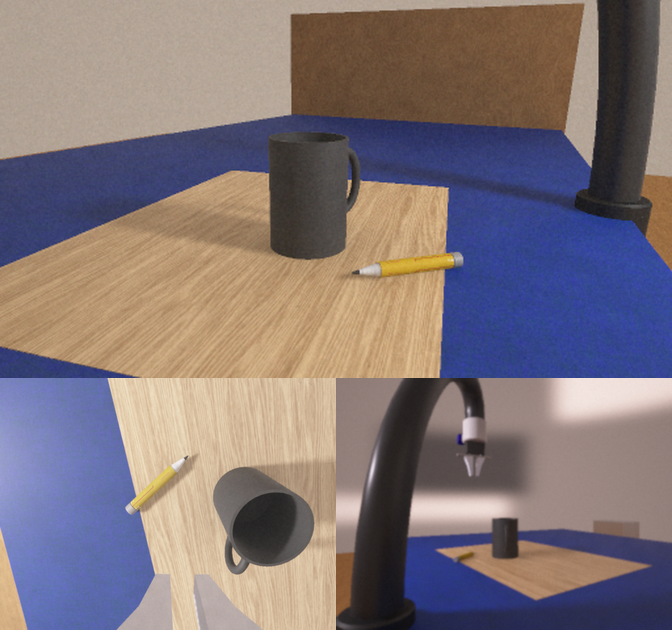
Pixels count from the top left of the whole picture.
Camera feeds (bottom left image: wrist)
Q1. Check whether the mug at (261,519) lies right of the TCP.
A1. yes

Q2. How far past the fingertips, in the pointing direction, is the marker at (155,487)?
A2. Roughly 23 centimeters ahead of the tips.

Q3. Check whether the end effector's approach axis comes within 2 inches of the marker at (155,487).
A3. yes

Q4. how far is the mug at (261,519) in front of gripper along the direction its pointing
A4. Estimated 22 centimeters.

